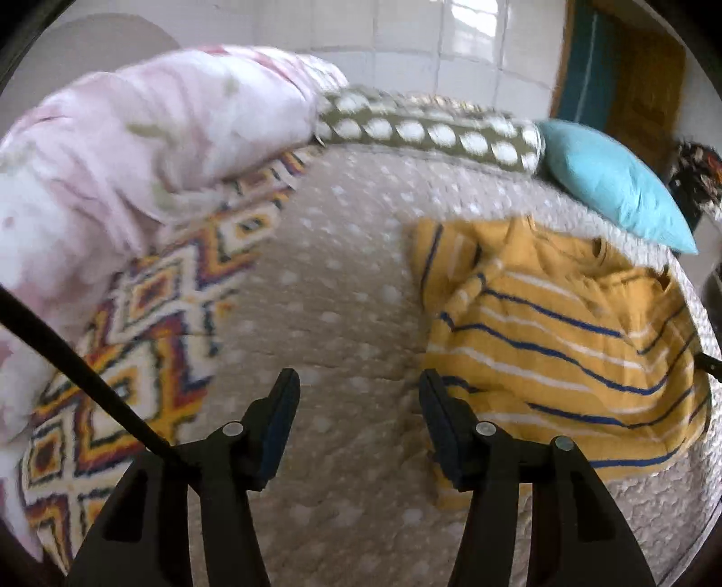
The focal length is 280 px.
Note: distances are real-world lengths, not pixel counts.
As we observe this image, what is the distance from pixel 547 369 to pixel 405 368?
93 millimetres

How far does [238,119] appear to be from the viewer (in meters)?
0.27

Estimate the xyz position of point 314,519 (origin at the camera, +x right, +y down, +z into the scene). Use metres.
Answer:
(-0.022, 0.109, 0.107)

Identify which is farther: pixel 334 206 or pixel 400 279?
pixel 334 206

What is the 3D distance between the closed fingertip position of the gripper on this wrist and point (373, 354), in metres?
0.04

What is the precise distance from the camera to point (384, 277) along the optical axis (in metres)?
0.21

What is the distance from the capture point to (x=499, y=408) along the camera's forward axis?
0.14m

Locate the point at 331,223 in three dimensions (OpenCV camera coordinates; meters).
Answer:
(-0.026, -0.074, 0.254)

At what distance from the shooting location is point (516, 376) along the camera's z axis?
0.474 ft

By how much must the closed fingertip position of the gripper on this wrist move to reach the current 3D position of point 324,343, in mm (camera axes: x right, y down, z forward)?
(-21, -9, 42)

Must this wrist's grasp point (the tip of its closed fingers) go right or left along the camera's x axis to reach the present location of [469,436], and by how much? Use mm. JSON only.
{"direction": "right", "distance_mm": 34}

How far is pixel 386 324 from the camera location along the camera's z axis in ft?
0.60

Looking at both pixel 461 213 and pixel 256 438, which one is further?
pixel 461 213

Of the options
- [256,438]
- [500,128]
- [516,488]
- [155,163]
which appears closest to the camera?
[516,488]

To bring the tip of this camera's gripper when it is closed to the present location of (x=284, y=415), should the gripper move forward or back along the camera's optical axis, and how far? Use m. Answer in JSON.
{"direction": "back", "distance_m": 0.040}

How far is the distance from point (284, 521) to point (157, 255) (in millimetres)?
266

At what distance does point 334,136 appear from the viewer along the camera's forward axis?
41.9 centimetres

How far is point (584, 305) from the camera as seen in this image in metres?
0.17

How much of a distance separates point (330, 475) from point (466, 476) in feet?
0.28

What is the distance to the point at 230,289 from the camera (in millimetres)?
199

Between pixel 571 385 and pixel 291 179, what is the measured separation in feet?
1.17

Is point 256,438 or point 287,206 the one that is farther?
point 287,206

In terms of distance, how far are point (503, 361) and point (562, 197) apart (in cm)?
37.6

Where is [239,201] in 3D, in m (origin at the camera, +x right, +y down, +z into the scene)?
(-0.142, -0.120, 0.293)

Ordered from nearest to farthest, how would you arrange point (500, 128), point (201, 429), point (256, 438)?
point (256, 438) < point (201, 429) < point (500, 128)

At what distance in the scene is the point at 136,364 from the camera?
156mm

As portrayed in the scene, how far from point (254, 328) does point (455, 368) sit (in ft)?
0.43
